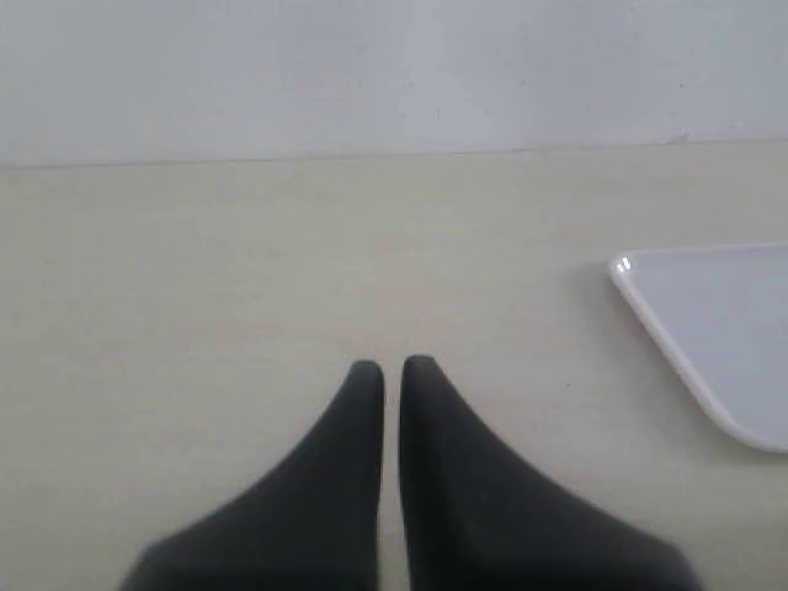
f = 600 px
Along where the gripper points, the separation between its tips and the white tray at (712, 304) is 30 cm.
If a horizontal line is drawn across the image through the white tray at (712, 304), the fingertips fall below it.
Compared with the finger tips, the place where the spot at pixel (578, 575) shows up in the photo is lower.
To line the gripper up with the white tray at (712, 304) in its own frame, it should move 23 cm to the right and 10 cm down.
